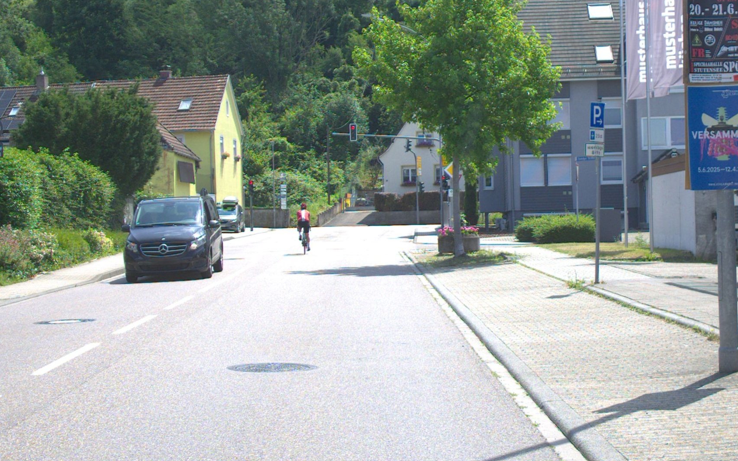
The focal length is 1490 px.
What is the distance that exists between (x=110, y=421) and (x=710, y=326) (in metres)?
7.79

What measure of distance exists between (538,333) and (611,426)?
23.1 ft

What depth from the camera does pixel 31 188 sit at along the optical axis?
3750 centimetres

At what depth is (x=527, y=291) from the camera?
2483cm

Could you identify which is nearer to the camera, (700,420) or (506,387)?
(700,420)

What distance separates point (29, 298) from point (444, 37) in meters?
15.9

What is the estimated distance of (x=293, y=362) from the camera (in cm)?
1445

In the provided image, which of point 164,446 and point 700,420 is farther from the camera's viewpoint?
point 700,420

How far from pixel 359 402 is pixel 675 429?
2.72 m

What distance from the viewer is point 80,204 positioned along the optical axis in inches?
1813

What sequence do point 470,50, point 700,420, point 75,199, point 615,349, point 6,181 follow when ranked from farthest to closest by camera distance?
point 75,199 > point 470,50 > point 6,181 > point 615,349 > point 700,420

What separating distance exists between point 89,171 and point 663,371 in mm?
36375

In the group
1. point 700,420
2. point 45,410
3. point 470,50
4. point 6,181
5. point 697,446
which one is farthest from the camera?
point 470,50

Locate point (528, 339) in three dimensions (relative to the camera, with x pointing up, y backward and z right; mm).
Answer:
(-1213, -16690, 1791)

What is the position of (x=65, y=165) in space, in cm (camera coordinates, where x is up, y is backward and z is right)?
(192, -4408, -900)

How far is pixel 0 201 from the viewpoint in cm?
3657

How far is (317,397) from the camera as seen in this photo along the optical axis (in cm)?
1181

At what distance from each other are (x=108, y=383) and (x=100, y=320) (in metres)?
7.73

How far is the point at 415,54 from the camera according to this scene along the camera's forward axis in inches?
1456

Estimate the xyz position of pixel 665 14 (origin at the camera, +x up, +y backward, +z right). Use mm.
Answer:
(5127, -35578, 7097)

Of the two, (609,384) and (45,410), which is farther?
(609,384)

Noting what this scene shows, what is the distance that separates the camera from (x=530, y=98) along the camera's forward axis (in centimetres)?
3619

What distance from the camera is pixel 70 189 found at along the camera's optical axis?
44393mm
